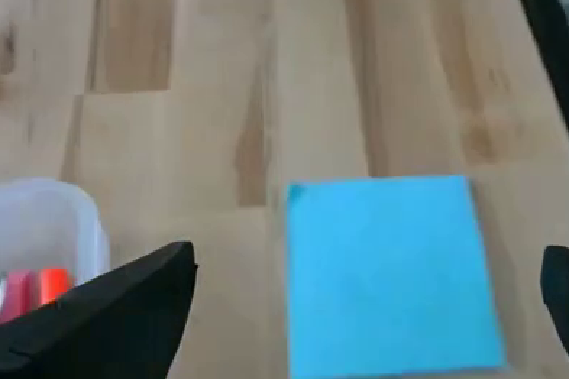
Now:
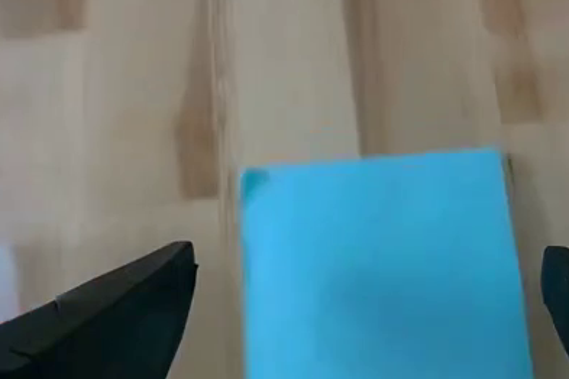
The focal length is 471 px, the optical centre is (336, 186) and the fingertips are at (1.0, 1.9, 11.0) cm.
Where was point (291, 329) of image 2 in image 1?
[322, 297]
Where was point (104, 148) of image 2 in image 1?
[180, 169]
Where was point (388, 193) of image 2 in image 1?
[392, 202]
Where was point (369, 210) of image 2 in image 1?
[379, 214]
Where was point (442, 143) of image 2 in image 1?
[427, 175]
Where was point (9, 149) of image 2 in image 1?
[107, 167]
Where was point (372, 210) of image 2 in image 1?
[381, 214]
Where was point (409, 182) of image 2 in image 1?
[406, 196]
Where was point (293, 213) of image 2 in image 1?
[324, 214]
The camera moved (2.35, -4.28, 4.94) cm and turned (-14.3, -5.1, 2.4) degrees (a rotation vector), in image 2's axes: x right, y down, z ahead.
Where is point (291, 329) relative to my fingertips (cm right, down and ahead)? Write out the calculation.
In image 1: (322, 297)
Lens distortion: small
Without the rotation = (322, 297) rotated by (14.3, 5.1, -2.4) degrees = (366, 177)
Disparity in y = 177 - 329 = -152 px
Pixels from centre = 177 - 186 = -9 px
Depth = (focal length * move down - pixels from centre * move ahead) / disparity = (471 * (-4.28) - (-9) * 4.94) / (-152) = (-2015.88 - (-44.46)) / (-152) = -1971.42 / (-152) = 13.0 cm
Right of the camera = (x - centre x) * depth / focal length = (291 - 336) * 13.0 / 471 = -1.2 cm
Down from the camera = (y - centre y) * depth / focal length = (329 - 186) * 13.0 / 471 = 3.9 cm
Offset = (right, down, depth) - fingertips = (-1.2, 3.9, 13.0) - (1.0, 1.9, 11.0) = (-2.2, 2.0, 2.0) cm
Between the fingers? no
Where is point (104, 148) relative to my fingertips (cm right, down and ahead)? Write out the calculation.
In image 1: (180, 169)
Lens distortion: small
Without the rotation = (180, 169) rotated by (14.3, 5.1, -2.4) degrees = (217, 56)
Disparity in x = 217 - 104 = 113 px
Pixels from centre = 217 - 336 = -119 px
Depth = (focal length * move right - pixels from centre * move ahead) / disparity = (471 * 2.35 - (-119) * 4.94) / 113 = (1106.85 - (-587.86)) / 113 = 1694.71 / 113 = 15.0 cm
Right of the camera = (x - centre x) * depth / focal length = (104 - 336) * 15.0 / 471 = -7.4 cm
Down from the camera = (y - centre y) * depth / focal length = (148 - 186) * 15.0 / 471 = -1.2 cm
Offset = (right, down, depth) - fingertips = (-7.4, -1.2, 15.0) - (1.0, 1.9, 11.0) = (-8.4, -3.1, 4.0) cm
Between the fingers? no
